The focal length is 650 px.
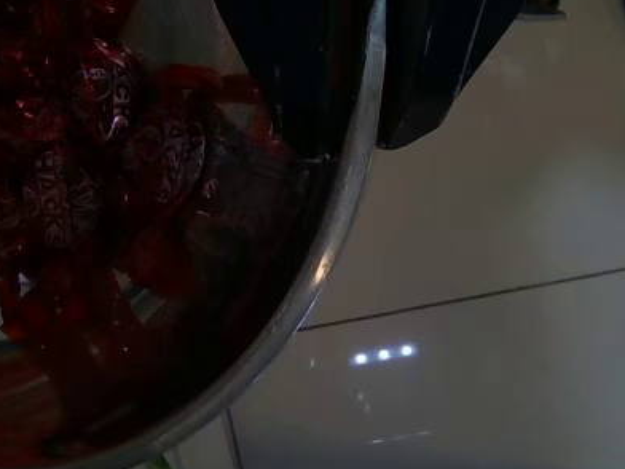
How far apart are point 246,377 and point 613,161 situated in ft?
2.005

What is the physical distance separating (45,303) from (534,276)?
1.819ft

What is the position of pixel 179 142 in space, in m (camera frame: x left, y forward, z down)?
(0.027, 0.131, -0.019)

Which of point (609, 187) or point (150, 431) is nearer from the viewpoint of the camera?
point (150, 431)

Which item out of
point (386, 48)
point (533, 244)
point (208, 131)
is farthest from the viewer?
point (533, 244)

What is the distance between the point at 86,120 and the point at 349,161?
0.083 metres

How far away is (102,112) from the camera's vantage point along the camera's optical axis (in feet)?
0.464

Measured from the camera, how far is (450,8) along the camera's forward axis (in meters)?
0.070

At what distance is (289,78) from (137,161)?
0.068 m

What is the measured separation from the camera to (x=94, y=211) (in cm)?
13.8

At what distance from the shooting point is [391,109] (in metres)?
0.084

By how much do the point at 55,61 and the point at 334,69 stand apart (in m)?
0.084

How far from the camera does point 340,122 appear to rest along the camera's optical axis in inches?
3.34

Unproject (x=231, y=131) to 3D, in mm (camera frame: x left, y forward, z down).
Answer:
(17, 131, -21)

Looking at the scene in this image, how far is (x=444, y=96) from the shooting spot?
0.080 metres

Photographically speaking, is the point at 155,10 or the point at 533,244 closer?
the point at 155,10

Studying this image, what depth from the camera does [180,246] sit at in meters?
0.136

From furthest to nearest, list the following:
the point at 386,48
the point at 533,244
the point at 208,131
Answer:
the point at 533,244, the point at 208,131, the point at 386,48

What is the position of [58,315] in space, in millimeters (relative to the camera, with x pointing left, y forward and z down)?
(57, 145, 18)

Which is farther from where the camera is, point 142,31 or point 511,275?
point 511,275

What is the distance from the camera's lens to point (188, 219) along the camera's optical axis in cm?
13.6

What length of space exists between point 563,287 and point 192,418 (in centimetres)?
59.2

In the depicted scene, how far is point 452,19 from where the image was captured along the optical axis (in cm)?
7.1
